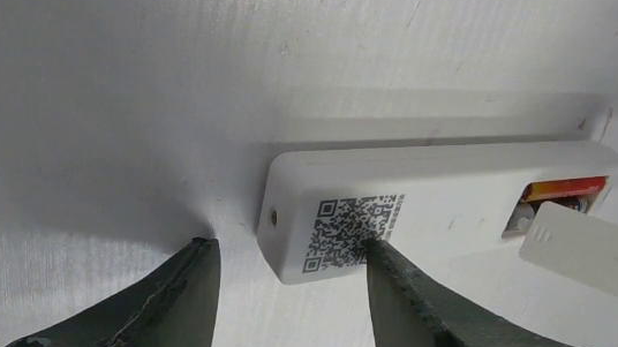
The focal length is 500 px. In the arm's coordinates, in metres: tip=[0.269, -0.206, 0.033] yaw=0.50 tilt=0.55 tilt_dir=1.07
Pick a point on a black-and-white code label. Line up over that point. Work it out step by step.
Black-and-white code label: at (356, 219)
Where the gripper would land: (292, 252)
Offset right in the image: about 0.015 m
Offset up in the image: about 0.013 m
Image right, in the arm's axes = (cos(yaw), sin(yaw)) = (cos(0.50), sin(0.50)) = (0.878, 0.479)
Image up, in the arm's axes = (-sin(yaw), cos(yaw)) = (-0.479, 0.878)
Move = offset right * image right + offset up * image up = 0.015 * (0.878, 0.479) + 0.013 * (-0.479, 0.878) = (0.007, 0.019) m
Goal = tip + move = (0.269, -0.206) + (0.007, 0.019) = (0.276, -0.187) m
Length of the move = sqrt(0.007^2 + 0.019^2) = 0.02025 m
Lined up before the move (within 0.02 m)? 0.02025 >= 0.02, so no
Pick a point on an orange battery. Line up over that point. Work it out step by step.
Orange battery: at (580, 186)
Where the gripper would land: (292, 252)
Offset right in the image: about 0.111 m
Offset up in the image: about -0.003 m
Image right, in the arm's axes = (cos(yaw), sin(yaw)) = (cos(0.50), sin(0.50)) = (0.878, 0.479)
Image up, in the arm's axes = (-sin(yaw), cos(yaw)) = (-0.479, 0.878)
Move = offset right * image right + offset up * image up = 0.111 * (0.878, 0.479) + (-0.003) * (-0.479, 0.878) = (0.099, 0.051) m
Goal = tip + move = (0.269, -0.206) + (0.099, 0.051) = (0.368, -0.155) m
Length of the move = sqrt(0.099^2 + 0.051^2) = 0.111 m
Lined up before the move (within 0.02 m)? 0.111 >= 0.02, so no
